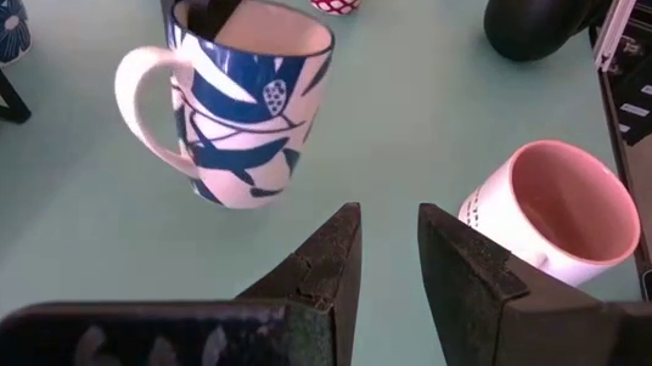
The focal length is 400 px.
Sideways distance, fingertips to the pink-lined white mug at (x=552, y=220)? right 15.5 cm
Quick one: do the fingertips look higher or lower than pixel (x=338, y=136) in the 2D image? lower
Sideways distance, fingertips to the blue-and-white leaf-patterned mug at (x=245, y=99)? left 6.1 cm
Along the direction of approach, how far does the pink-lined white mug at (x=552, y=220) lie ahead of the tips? around 19.3 cm
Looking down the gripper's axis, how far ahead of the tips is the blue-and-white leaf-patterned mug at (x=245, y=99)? around 8.2 cm
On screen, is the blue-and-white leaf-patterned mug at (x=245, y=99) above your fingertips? yes
